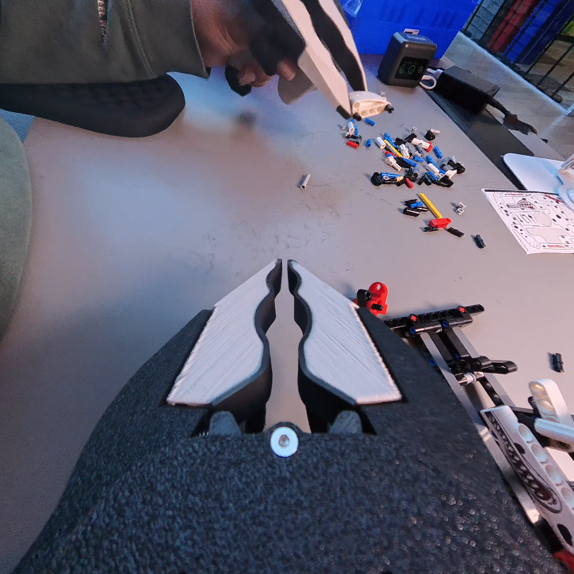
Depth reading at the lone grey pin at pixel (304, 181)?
Looks like 26.2 cm.
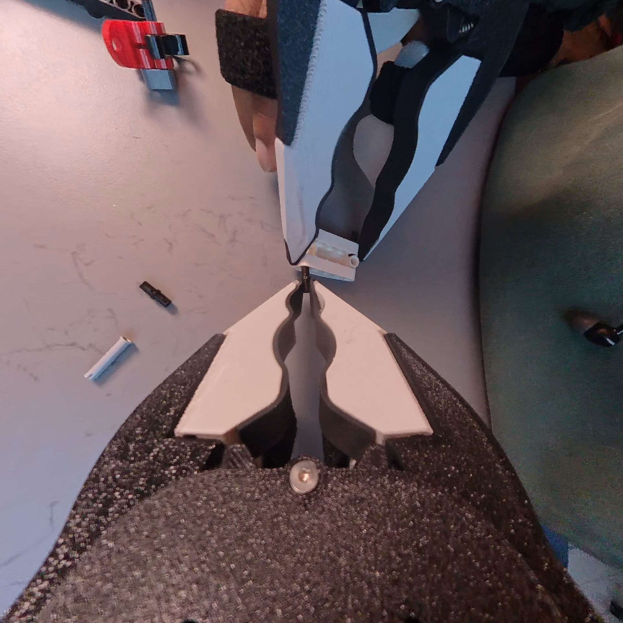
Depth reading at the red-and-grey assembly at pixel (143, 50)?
Looks like 12.9 cm.
